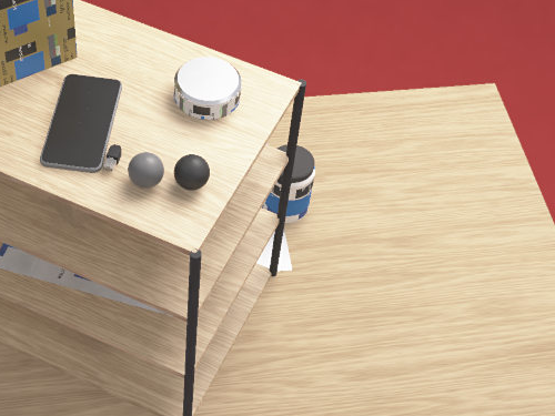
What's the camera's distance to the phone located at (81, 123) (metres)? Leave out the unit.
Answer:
1.32
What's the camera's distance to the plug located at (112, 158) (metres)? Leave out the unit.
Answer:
1.29
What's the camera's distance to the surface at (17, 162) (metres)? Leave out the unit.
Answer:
1.29
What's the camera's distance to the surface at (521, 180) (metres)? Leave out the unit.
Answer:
1.93
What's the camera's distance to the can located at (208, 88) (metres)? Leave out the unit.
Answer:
1.34
